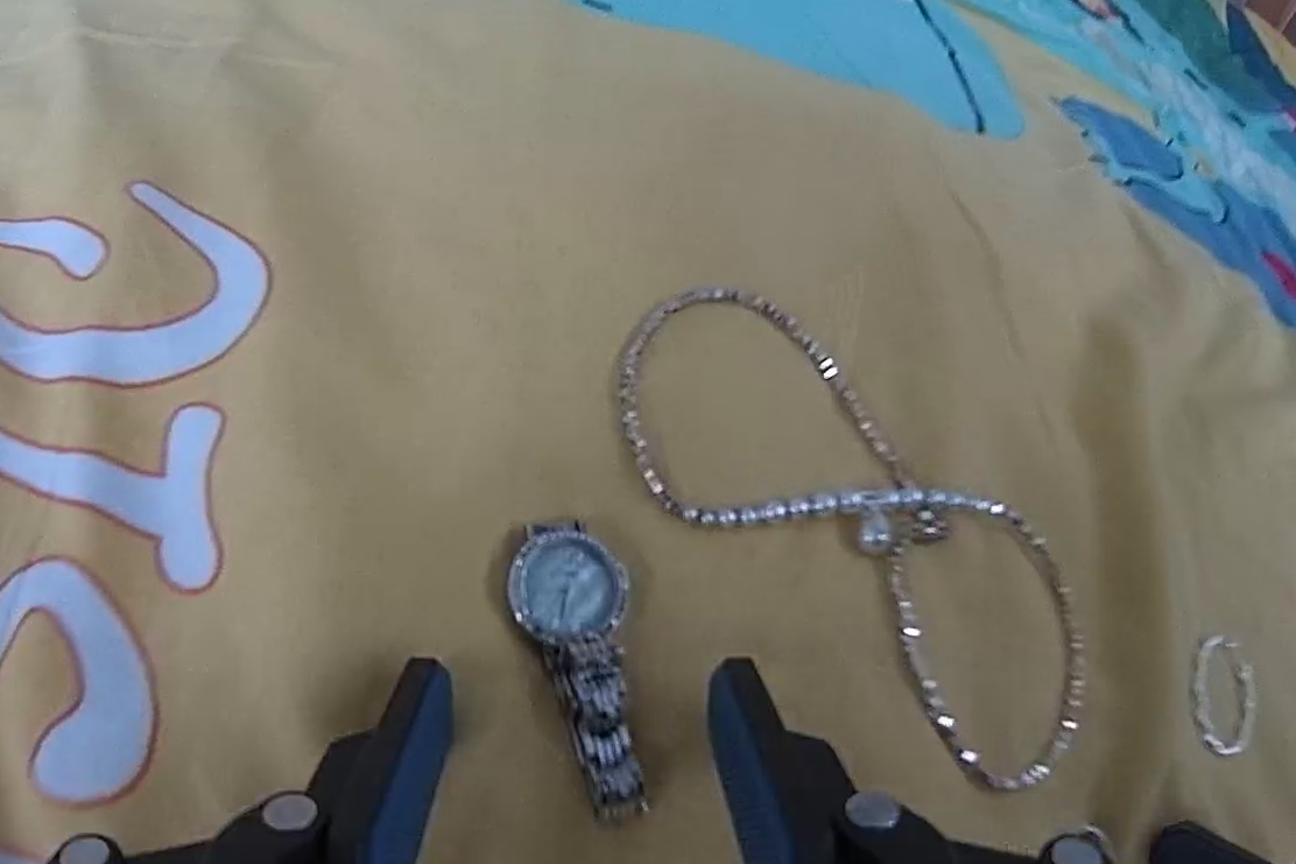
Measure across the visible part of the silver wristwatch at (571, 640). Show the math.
Physical size ~ 4.8 cm
Opposite edges: (562, 523), (582, 780)
Size in pixels = sqrt((582 - 562)**2 + (780 - 523)**2) = 258 px
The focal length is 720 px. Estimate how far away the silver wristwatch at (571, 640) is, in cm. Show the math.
Distance = focal length * physical size / size in pixels = 720 * 4.8 / 258 = 13.4 cm
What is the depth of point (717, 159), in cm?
19.3
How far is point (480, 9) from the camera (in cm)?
21.9
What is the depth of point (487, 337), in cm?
15.3
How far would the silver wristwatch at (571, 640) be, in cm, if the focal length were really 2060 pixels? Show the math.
Distance = focal length * physical size / size in pixels = 2060 * 4.8 / 258 = 38.3 cm
